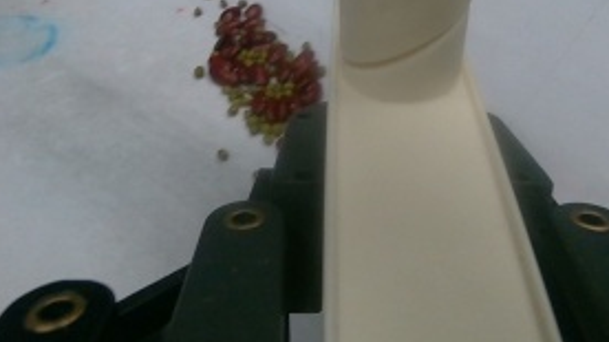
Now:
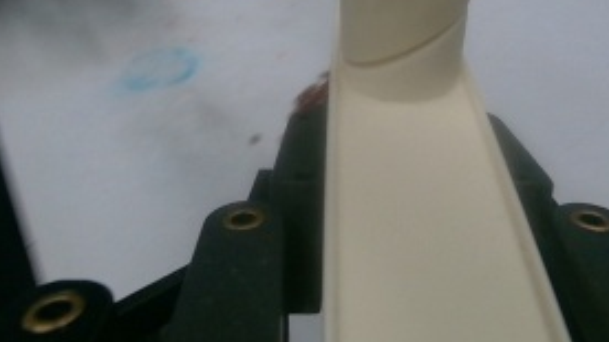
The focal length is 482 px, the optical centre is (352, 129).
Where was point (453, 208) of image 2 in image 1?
moved
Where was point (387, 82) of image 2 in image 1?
moved
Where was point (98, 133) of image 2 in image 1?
out of view
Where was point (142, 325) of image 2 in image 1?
on the gripper
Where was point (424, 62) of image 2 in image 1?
moved
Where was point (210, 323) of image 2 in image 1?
on the gripper
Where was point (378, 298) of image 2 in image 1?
moved
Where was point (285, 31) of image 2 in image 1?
out of view
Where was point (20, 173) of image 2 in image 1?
out of view
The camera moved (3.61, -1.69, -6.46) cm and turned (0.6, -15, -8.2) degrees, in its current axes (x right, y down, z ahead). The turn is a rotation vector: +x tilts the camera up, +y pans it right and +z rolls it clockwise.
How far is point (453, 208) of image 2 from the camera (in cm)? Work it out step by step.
Match in image 1: it moved, so can't triangulate
Estimated depth ≈ 7.7 cm
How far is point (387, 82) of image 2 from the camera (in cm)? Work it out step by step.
Match in image 1: it moved, so can't triangulate
Estimated depth ≈ 9.7 cm
